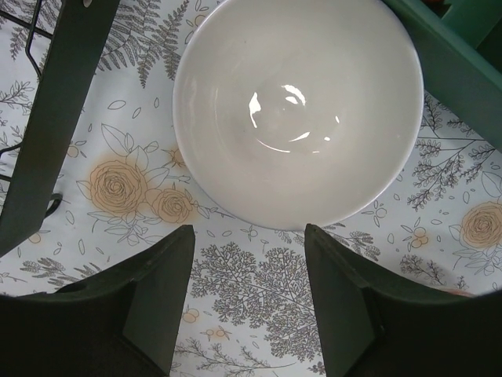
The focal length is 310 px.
Q1. If the image were mirrored left to right before planning, on which side, right or left, would the green compartment tray seen at [457, 37] appear?
A1. left

Q2. Suppose the image is mirrored across its vertical midline. Is the green compartment tray seen at [457, 37] then right or left of centre?
A2. left

